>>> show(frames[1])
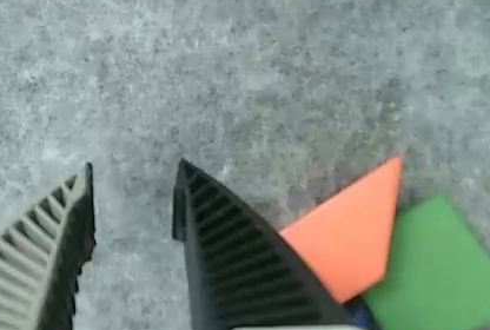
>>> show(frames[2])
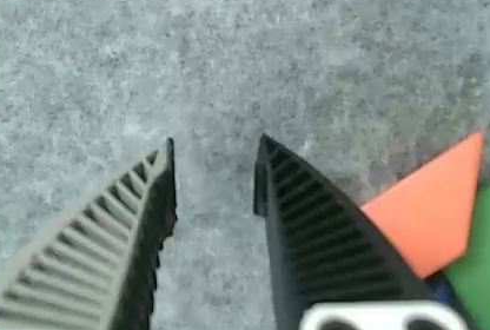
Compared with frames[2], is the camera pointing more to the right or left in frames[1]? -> Right
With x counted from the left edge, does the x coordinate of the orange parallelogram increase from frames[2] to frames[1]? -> No
